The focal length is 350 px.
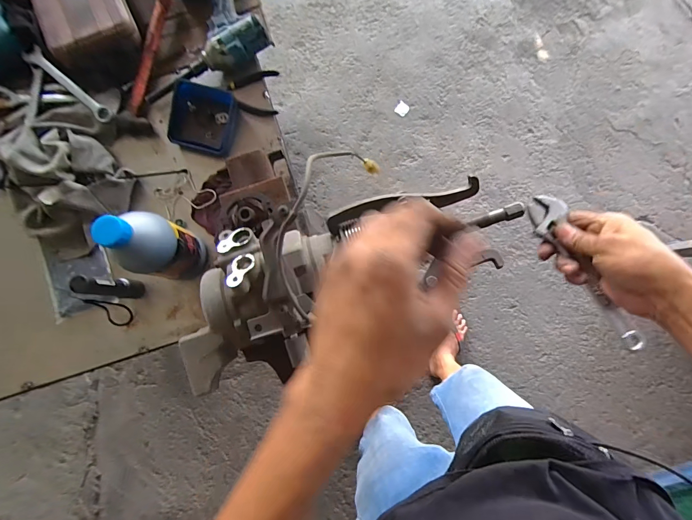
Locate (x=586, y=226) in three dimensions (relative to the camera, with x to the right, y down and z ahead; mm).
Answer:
(271, -38, 400)

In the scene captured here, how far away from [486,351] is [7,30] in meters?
1.512

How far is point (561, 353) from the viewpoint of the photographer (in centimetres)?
130.7

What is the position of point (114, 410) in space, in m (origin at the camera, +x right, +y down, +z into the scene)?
(-0.895, 0.583, 1.370)

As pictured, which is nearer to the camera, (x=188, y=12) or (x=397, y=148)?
(x=188, y=12)

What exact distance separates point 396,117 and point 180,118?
0.971 metres

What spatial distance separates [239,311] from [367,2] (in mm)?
1552

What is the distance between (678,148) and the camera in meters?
1.366

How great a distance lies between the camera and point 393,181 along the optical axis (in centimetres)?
142.0

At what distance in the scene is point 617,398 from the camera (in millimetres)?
1270

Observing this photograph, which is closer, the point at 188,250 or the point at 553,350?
the point at 188,250

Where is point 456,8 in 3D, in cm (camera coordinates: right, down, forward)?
(44.9, -102.0, 143.8)

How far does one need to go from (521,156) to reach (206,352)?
142.8cm

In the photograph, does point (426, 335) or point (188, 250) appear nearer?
point (426, 335)

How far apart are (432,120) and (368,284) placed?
4.550 feet

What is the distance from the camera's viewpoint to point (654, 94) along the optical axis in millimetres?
1371

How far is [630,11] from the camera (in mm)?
1413

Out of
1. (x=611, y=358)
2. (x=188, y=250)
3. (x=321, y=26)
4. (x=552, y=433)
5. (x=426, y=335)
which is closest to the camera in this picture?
(x=426, y=335)

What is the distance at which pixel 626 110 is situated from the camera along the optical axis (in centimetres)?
137.8

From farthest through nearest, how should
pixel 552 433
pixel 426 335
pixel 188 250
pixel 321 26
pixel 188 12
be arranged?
pixel 321 26 > pixel 188 12 > pixel 188 250 > pixel 552 433 > pixel 426 335

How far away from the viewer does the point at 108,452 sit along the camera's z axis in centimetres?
137.2

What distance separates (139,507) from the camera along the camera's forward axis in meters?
1.353

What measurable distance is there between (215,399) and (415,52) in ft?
5.198
